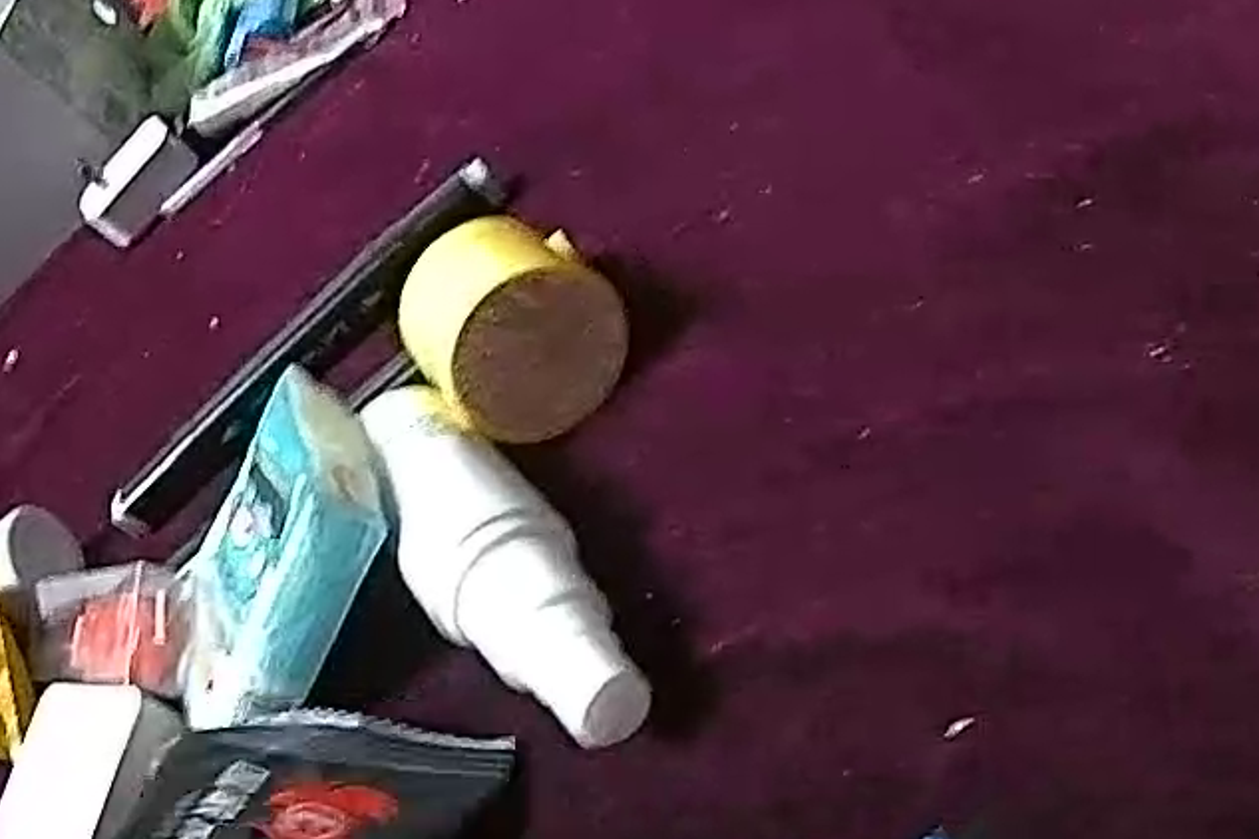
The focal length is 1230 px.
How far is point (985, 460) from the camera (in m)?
0.193
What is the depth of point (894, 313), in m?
0.220
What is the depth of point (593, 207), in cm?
29.5
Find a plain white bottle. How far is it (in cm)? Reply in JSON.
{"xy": [492, 571], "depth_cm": 21.2}
